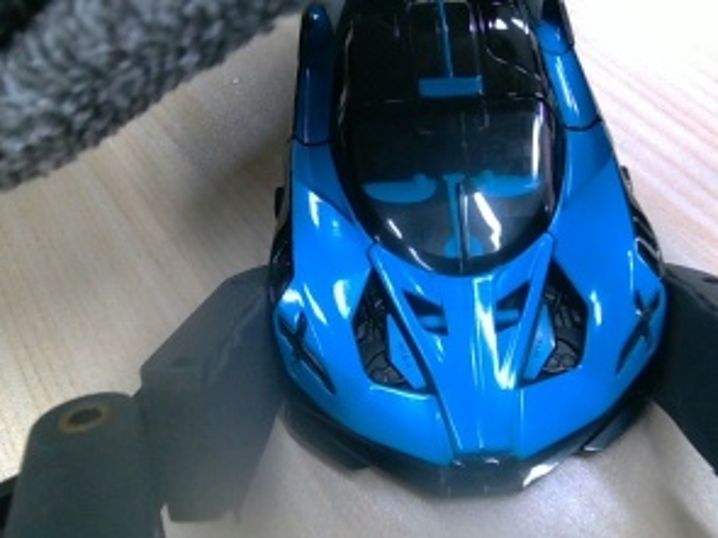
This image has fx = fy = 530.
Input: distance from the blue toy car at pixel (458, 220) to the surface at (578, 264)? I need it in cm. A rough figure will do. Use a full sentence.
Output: The estimated distance from the surface at (578, 264) to the blue toy car at pixel (458, 220) is 2 cm.
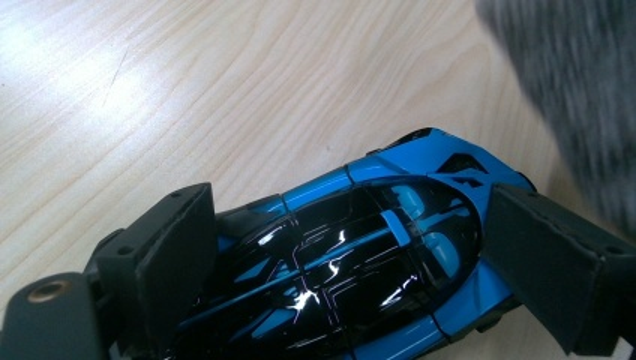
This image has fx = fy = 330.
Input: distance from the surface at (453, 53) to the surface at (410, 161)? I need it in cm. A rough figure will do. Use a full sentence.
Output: The estimated distance from the surface at (410, 161) to the surface at (453, 53) is 10 cm.
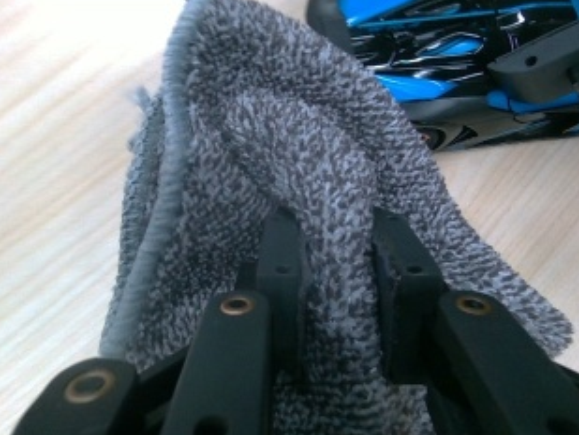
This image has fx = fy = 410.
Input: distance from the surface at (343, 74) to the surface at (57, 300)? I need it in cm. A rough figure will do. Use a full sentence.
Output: The estimated distance from the surface at (57, 300) to the surface at (343, 74) is 12 cm.
